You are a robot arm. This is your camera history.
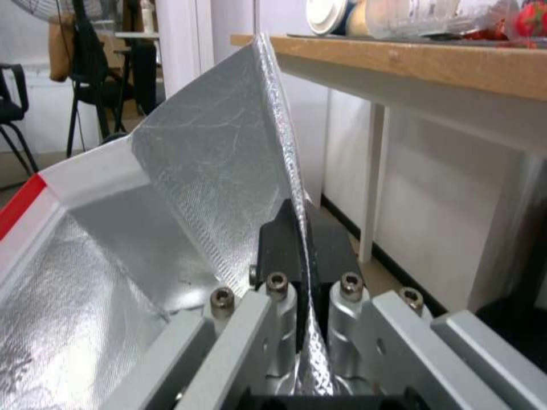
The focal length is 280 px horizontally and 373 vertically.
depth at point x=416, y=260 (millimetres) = 1109
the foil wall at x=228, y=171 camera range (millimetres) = 208
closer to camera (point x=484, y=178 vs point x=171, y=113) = point x=171, y=113
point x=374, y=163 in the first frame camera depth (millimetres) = 1143
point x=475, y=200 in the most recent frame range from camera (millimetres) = 864
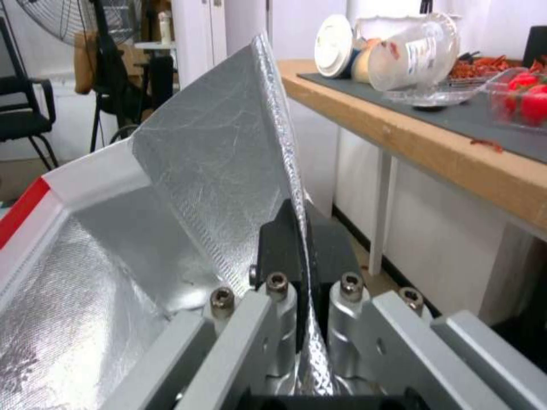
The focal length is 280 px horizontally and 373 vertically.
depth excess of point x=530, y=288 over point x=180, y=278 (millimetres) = 732
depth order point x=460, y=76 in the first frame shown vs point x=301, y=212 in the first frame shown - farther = point x=460, y=76 in the first frame shown
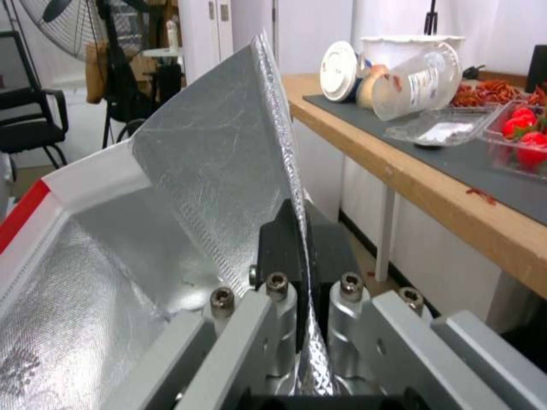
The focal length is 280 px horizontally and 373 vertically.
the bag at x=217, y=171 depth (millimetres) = 207
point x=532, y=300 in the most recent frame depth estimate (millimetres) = 970
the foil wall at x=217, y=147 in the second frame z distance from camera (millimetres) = 204
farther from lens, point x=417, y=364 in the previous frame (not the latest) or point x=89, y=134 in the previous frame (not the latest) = point x=89, y=134 in the previous frame (not the latest)
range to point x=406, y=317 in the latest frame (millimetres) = 77
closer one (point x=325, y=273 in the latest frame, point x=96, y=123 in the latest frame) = point x=325, y=273 in the latest frame
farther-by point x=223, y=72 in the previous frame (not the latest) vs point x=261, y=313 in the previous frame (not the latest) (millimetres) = 109
